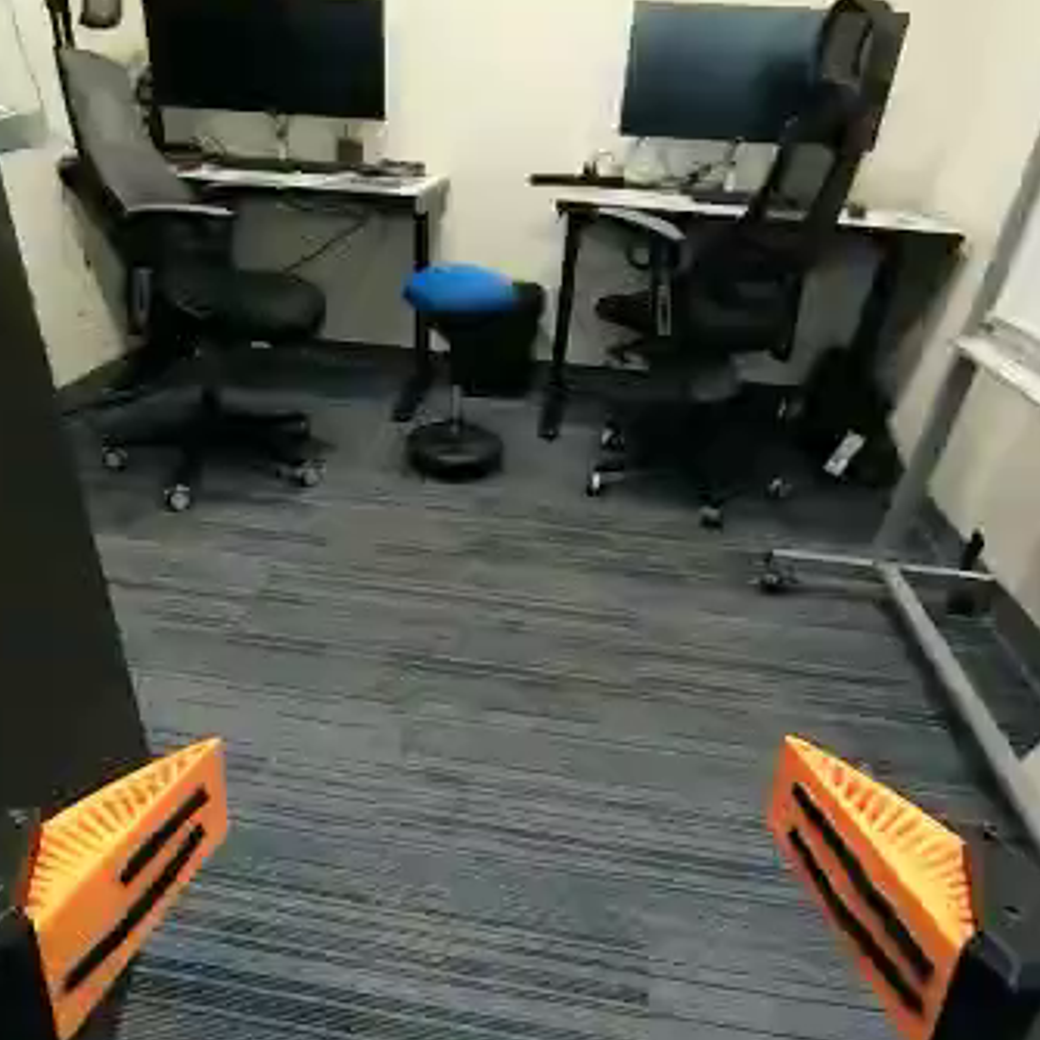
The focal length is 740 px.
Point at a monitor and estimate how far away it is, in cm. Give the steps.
Position in the image: (259, 48)
Edges: (150, 42), (382, 56)
Apparent size = √((382 - 150)² + (56 - 42)²) = 232 px
True size ≈ 80.0 cm
Distance = focal length · true size / apparent size = 740 · 80.0 / 232 = 255.2 cm
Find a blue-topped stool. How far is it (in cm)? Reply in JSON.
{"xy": [473, 308], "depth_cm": 207.1}
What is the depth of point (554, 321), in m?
3.05
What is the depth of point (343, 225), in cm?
294.9
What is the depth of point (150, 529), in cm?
200.8
